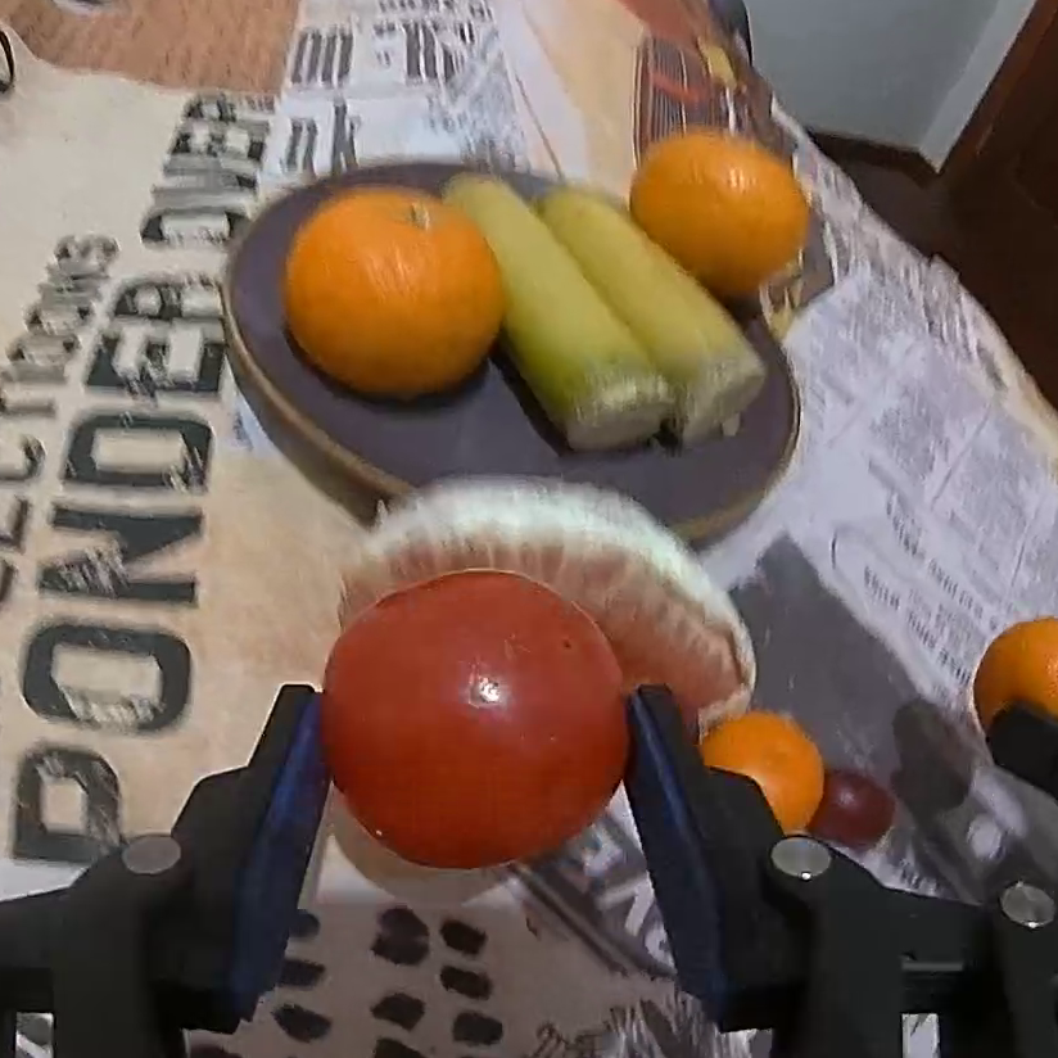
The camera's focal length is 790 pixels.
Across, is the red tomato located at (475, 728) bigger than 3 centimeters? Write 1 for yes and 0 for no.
1

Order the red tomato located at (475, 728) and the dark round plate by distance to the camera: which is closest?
the red tomato

